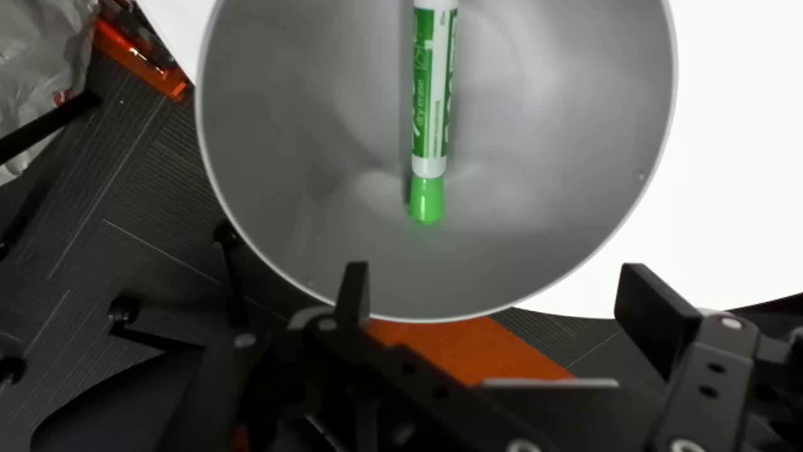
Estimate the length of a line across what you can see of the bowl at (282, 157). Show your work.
Actual span: about 17.0 cm
Edge pixels: (204, 161), (658, 161)
Span in the image = 658 - 204 = 454 px
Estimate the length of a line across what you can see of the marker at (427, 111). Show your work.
Actual span: about 1.7 cm
Edge pixels: (412, 111), (449, 112)
Span in the image = sqrt((449 - 412)^2 + (112 - 111)^2) = 37 px
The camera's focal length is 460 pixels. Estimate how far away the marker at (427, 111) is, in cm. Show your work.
Distance = focal length * actual span / span in the image = 460 * 1.7 / 37 = 21.1 cm
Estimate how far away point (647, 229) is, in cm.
28.7
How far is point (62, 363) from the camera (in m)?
1.35
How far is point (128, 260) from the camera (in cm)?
117.5
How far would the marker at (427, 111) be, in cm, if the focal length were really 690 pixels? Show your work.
Distance = focal length * actual span / span in the image = 690 * 1.7 / 37 = 31.7 cm
